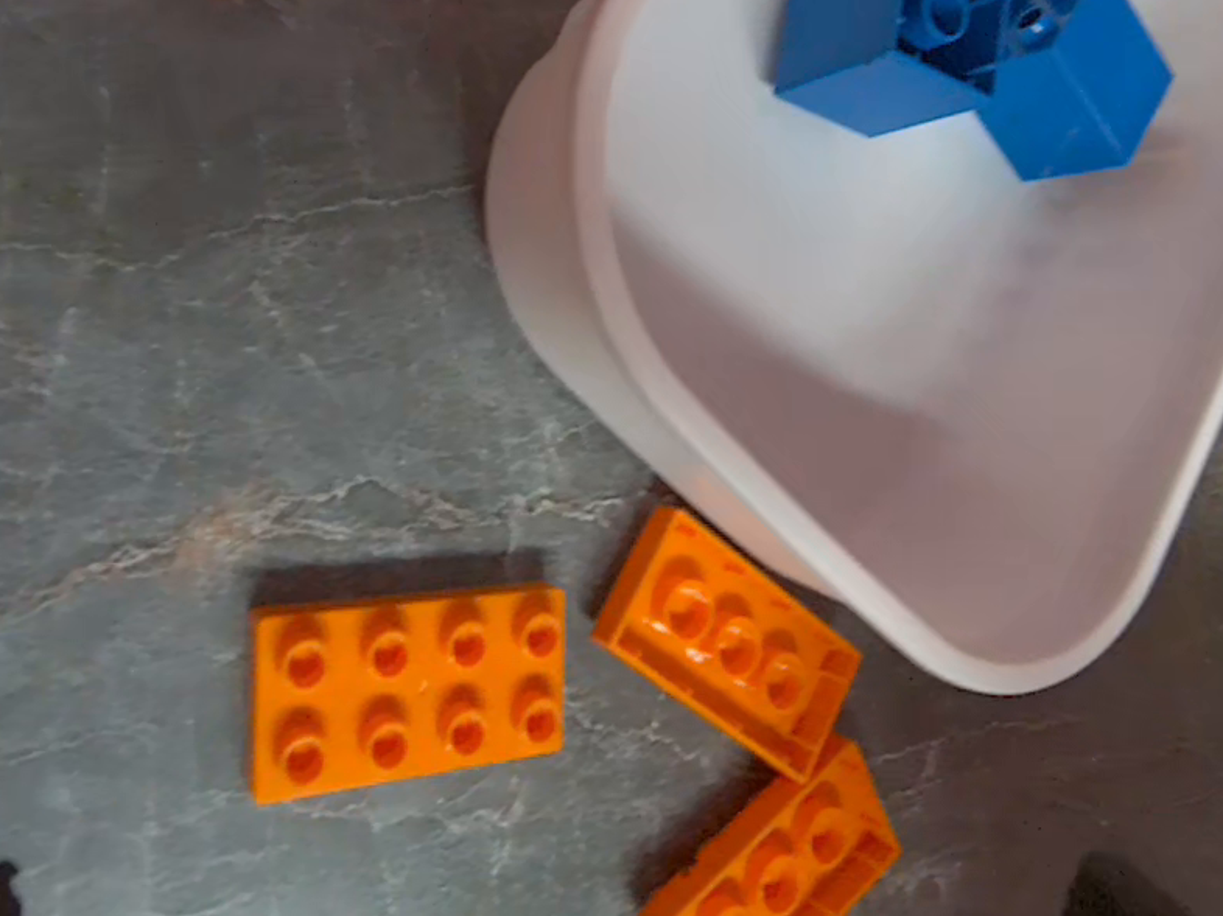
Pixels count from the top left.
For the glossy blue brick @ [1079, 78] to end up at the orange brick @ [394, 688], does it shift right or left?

left

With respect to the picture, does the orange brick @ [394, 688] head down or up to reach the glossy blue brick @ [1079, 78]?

up

